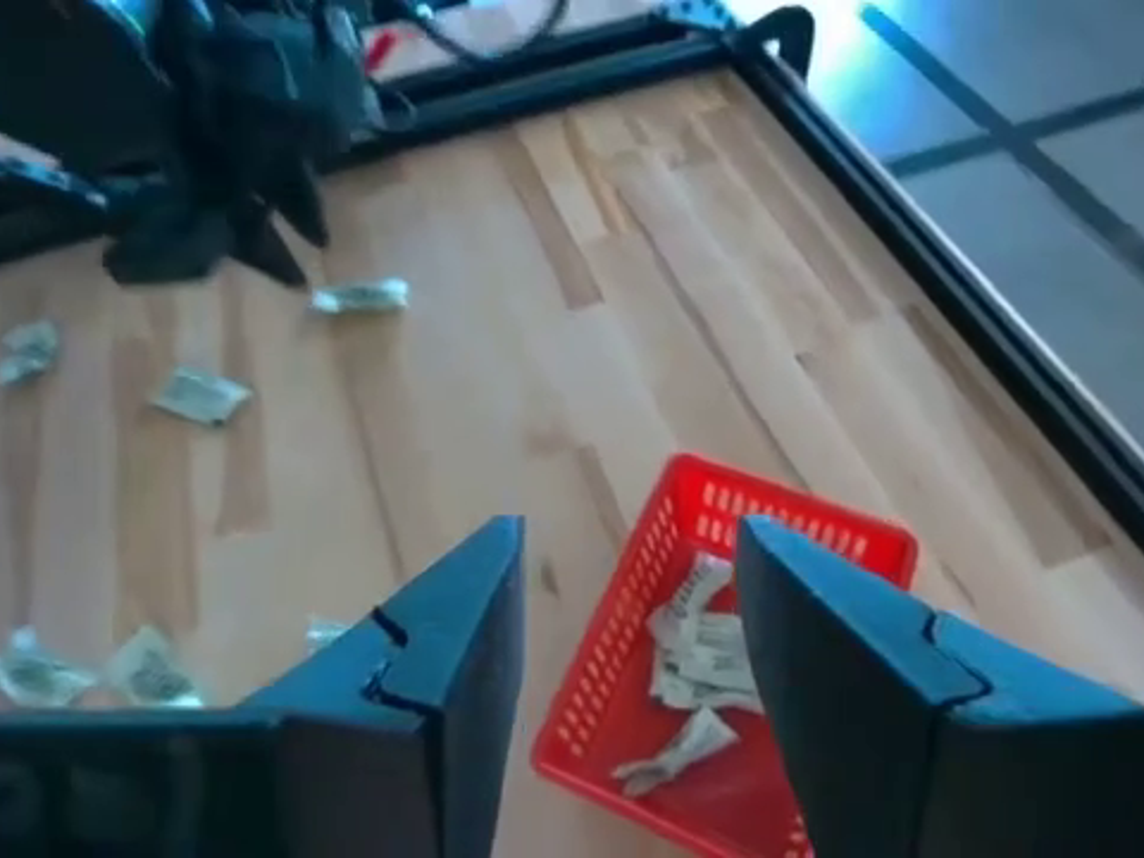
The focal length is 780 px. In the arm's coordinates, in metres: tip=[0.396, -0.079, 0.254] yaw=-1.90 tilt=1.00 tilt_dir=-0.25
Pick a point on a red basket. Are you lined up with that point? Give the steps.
Red basket: pixel (725, 809)
Going straight down, the gripper lands at: (673, 818)
Error right in the image: about 0.021 m
Error up in the image: about 0.012 m
Image right, in the arm's axes = (cos(yaw), sin(yaw)) = (cos(-1.90), sin(-1.90)) = (-0.323, -0.946)
Image up, in the arm's axes = (-sin(yaw), cos(yaw)) = (0.946, -0.323)
Move = error right * image right + error up * image up = 0.021 * (-0.323, -0.946) + 0.012 * (0.946, -0.323) = (0.005, -0.024) m
New position = tip + move = (0.396, -0.079) + (0.005, -0.024) = (0.401, -0.103) m
Distance to move = sqrt(0.005^2 + (-0.024)^2) = 0.025 m
Lined up (within 0.02 m)? 0.025 >= 0.02, so no
